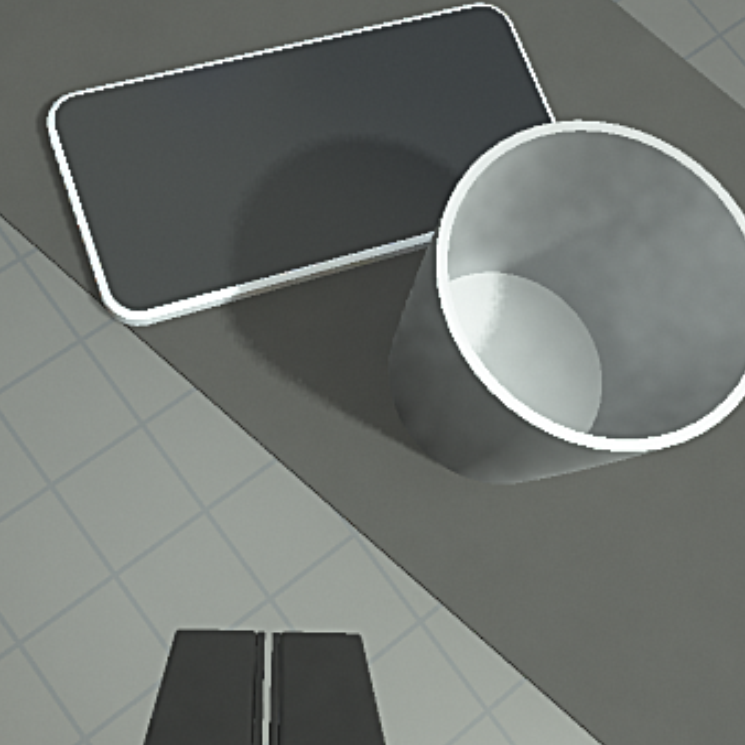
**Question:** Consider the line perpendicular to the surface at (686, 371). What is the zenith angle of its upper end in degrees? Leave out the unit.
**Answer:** 84

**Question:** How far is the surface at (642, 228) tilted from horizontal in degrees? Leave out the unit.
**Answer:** 84

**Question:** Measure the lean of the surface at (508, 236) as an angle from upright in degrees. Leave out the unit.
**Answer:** 6

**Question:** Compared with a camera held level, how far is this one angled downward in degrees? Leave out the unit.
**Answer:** 68

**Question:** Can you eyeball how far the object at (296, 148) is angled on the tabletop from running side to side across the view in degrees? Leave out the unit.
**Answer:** 21

